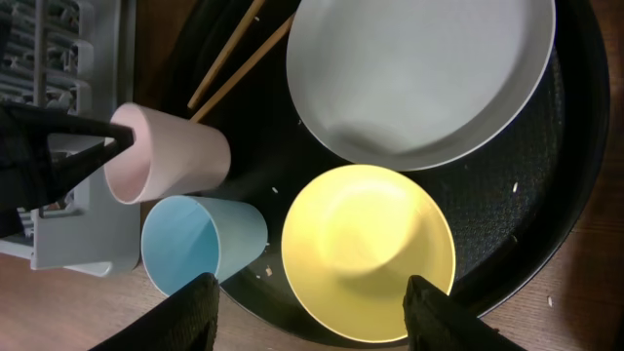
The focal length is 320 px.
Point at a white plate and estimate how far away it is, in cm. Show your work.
Pixel: (414, 72)
Edges: (289, 85), (536, 85)
Apparent size = 536 - 289 = 247 px
Real size: about 17.8 cm
Distance = focal length * real size / apparent size = 320 * 17.8 / 247 = 23.1 cm
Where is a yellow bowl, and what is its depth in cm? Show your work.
Pixel: (367, 238)
Edges: (307, 310), (424, 191)
Apparent size = sqrt((424 - 307)^2 + (310 - 191)^2) = 167 px
Real size: about 12.2 cm
Distance = focal length * real size / apparent size = 320 * 12.2 / 167 = 23.4 cm
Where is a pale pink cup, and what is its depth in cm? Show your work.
Pixel: (174, 164)
Edges: (162, 196), (174, 116)
Apparent size = sqrt((174 - 162)^2 + (196 - 116)^2) = 81 px
Real size: about 6.5 cm
Distance = focal length * real size / apparent size = 320 * 6.5 / 81 = 25.7 cm
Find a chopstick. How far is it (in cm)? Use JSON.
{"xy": [285, 27], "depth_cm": 29.0}
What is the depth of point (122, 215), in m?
0.346
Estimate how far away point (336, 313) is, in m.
0.239
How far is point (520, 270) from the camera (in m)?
0.207
